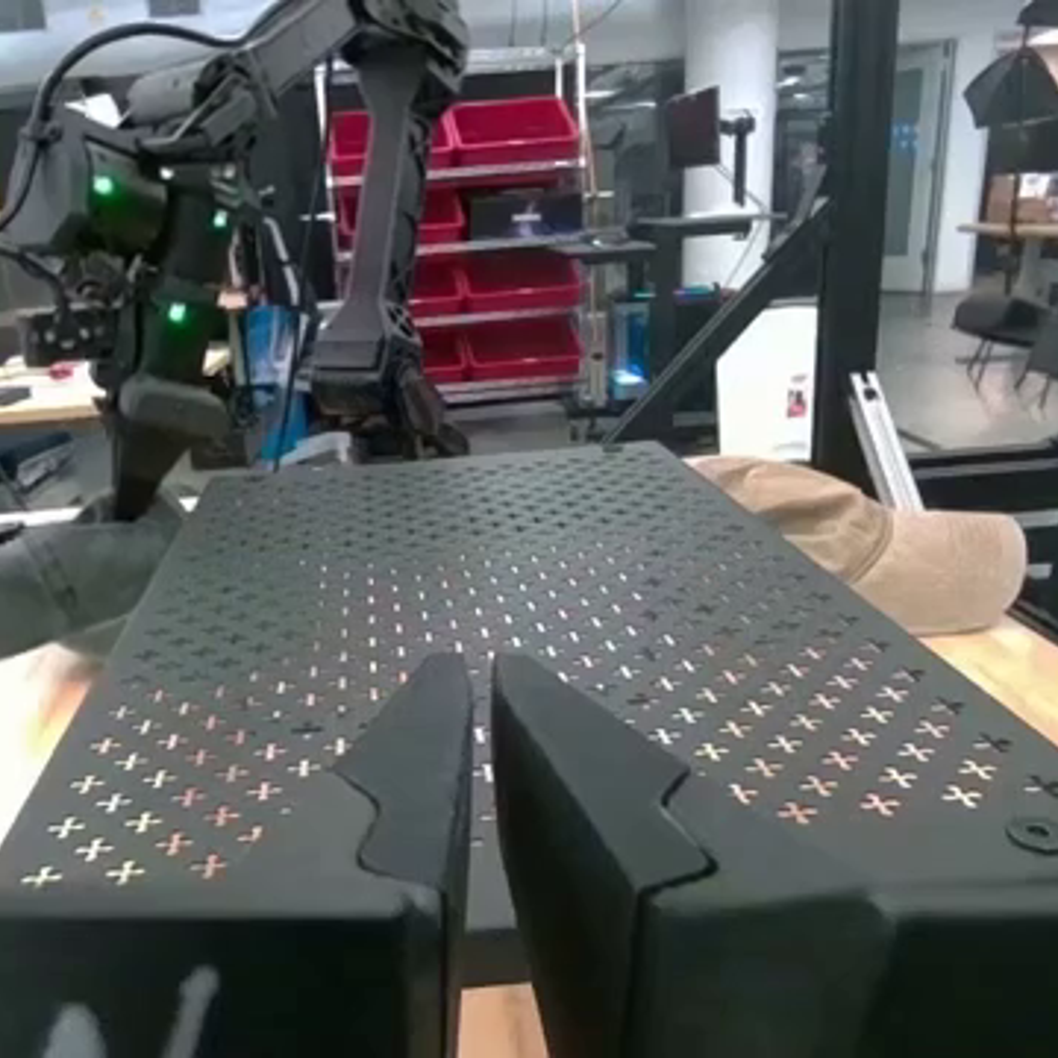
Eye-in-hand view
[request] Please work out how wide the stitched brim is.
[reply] 90 mm
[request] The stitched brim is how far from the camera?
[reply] 555 mm
